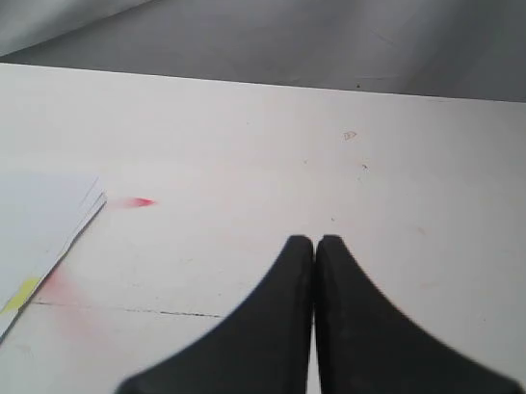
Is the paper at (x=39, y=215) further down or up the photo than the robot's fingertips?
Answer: The paper at (x=39, y=215) is further up in the photo.
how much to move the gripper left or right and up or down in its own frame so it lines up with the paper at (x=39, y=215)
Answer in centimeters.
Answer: You'd move 22.5 centimeters to the left and 11.0 centimeters down.
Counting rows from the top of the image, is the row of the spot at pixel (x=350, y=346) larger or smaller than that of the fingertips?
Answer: The row number is larger for the spot at pixel (x=350, y=346).
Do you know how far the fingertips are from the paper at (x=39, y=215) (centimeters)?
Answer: 36.4 centimeters, roughly.
